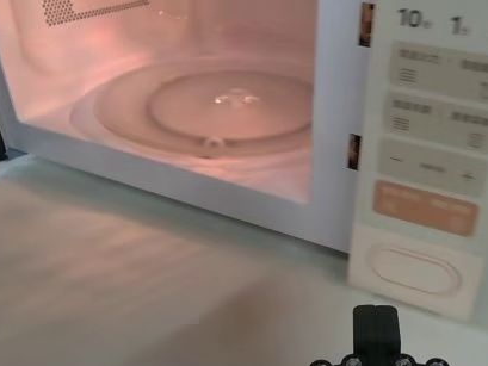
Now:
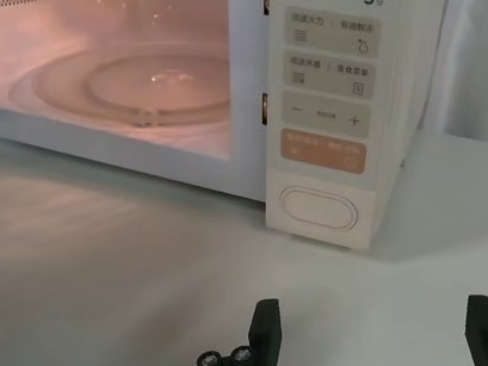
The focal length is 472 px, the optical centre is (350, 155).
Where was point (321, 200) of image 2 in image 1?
[416, 262]
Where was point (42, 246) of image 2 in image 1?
[102, 297]
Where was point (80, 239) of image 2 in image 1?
[142, 289]
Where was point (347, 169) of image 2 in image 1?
[453, 231]
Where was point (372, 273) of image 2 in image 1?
[472, 346]
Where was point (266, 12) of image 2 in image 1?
[364, 43]
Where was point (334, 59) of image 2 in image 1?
[449, 104]
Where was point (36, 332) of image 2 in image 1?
out of view
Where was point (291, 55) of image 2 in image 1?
[395, 97]
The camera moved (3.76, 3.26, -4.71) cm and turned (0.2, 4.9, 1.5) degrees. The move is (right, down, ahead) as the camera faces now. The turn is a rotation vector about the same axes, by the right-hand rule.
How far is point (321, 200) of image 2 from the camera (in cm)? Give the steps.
Match in image 1: (416, 262)
Lens distortion: small
With the camera's turn undone = (416, 262) rotated by (-0.2, -4.9, -1.5) degrees = (378, 262)
Shift in y = 262 - 200 = 62 px
Pixels from centre = 262 - 155 = 107 px
Depth = (focal length × move down - pixels from centre × move ahead) / shift = (472 × 3.26 - 107 × (-4.71)) / 62 = (1538.72 - (-503.97)) / 62 = 2042.69 / 62 = 32.9 cm
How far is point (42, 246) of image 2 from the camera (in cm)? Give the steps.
Match in image 1: (102, 297)
Lens distortion: small
With the camera's turn undone = (102, 297) rotated by (-0.2, -4.9, -1.5) degrees = (52, 313)
Shift in y = 313 - 246 = 67 px
Pixels from centre = 313 - 155 = 158 px
Depth = (focal length × move down - pixels from centre × move ahead) / shift = (472 × 3.26 - 158 × (-4.71)) / 67 = (1538.72 - (-744.18)) / 67 = 2282.9 / 67 = 34.1 cm
